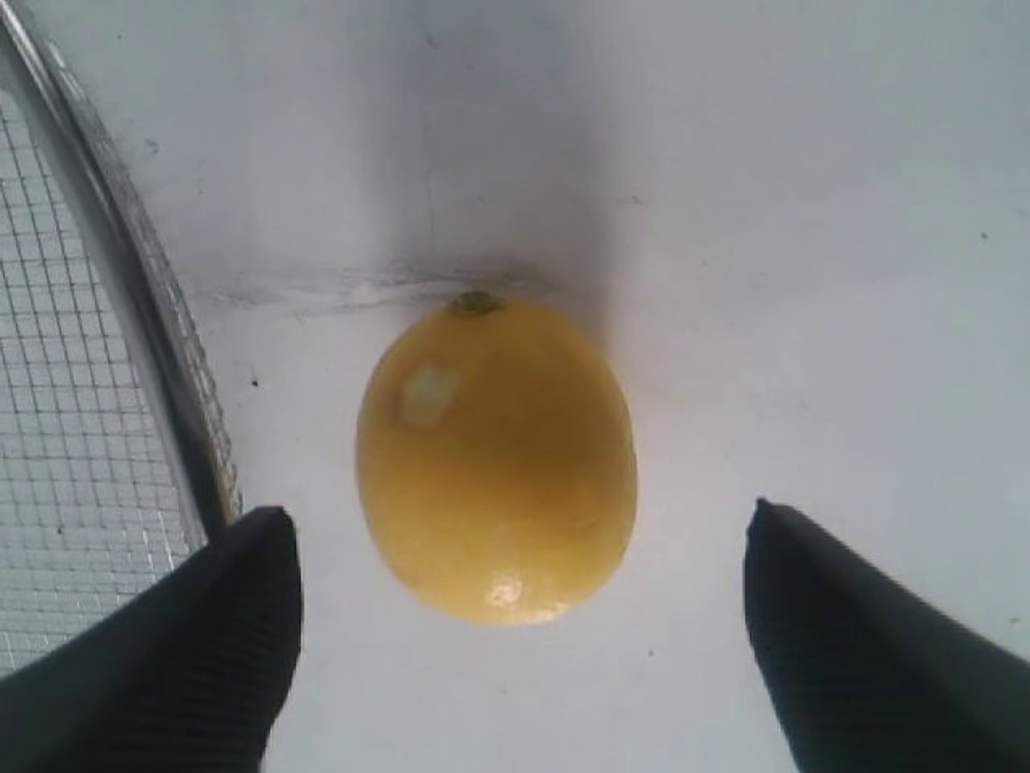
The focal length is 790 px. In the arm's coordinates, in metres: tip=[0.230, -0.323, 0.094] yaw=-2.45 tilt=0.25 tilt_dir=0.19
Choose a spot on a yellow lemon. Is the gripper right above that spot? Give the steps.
Yellow lemon: at (496, 458)
Going straight down, the gripper lands at: (539, 525)
Offset right in the image ≈ -0.007 m
Offset up in the image ≈ 0.011 m
Image right, in the arm's axes = (cos(yaw), sin(yaw)) = (cos(-2.45), sin(-2.45)) = (-0.770, -0.638)
Image up, in the arm's axes = (-sin(yaw), cos(yaw)) = (0.638, -0.770)
Move = offset right × image right + offset up × image up = -0.007 × (-0.770, -0.638) + 0.011 × (0.638, -0.770) = (0.012, -0.004) m
New position = tip + move = (0.230, -0.323) + (0.012, -0.004) = (0.242, -0.327) m
Distance to move = √(0.012² + (-0.004)²) = 0.013 m
Lined up (within 0.02 m)? 0.013 < 0.02, so yes
